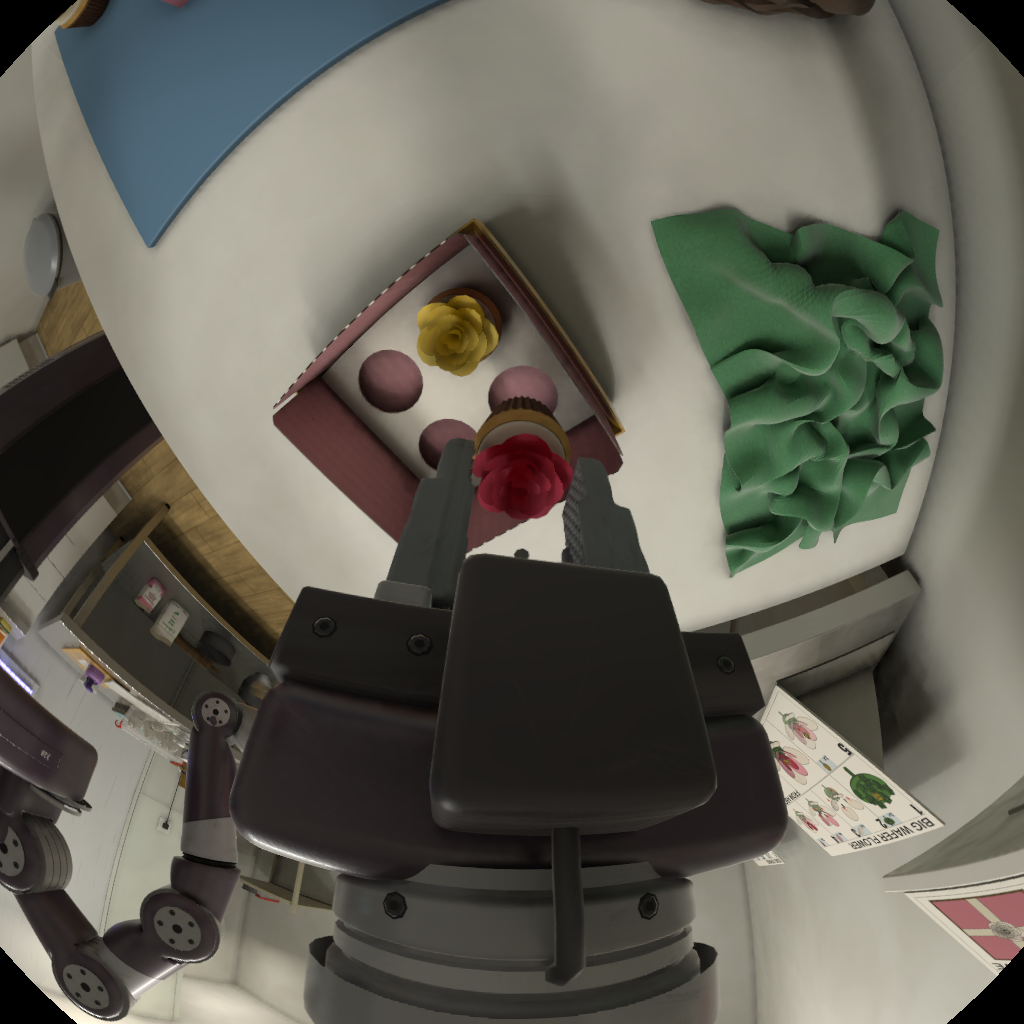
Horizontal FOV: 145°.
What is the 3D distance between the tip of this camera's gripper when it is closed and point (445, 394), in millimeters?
99

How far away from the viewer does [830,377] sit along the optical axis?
0.212 metres

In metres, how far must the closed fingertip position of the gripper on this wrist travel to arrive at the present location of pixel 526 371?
0.106

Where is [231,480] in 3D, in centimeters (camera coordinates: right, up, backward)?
(-24.2, 2.7, -29.1)

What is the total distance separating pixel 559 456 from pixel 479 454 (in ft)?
0.100

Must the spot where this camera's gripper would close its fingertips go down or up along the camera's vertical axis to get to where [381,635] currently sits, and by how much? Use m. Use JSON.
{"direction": "down", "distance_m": 0.035}

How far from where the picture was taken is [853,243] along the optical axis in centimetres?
15.6

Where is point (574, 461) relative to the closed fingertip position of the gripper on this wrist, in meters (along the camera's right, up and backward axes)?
(0.030, 0.014, -0.060)

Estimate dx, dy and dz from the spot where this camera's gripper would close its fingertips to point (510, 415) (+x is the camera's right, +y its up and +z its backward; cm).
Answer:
(-0.4, 2.6, -0.2)

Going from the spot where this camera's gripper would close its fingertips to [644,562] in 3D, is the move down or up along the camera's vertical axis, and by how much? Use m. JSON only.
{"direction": "down", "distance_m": 0.027}

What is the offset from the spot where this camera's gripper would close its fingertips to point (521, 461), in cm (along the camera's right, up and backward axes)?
(0.0, 0.6, 0.5)

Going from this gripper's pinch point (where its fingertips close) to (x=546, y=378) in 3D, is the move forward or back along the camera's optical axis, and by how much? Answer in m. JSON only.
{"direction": "forward", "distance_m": 0.080}

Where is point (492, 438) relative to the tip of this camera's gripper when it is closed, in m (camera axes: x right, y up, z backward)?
(-0.011, 0.016, -0.002)

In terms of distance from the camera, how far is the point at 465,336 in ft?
0.586

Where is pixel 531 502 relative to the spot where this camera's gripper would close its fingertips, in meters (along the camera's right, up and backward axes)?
(0.004, -0.009, 0.002)

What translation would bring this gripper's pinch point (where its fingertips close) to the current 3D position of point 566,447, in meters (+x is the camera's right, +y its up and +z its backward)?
(0.019, 0.014, -0.010)

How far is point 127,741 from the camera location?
117.6 cm

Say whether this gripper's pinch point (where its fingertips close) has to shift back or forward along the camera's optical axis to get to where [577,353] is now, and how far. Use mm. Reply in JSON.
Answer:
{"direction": "forward", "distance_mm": 49}

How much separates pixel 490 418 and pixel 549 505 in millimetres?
43

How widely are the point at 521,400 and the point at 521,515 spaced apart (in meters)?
0.052
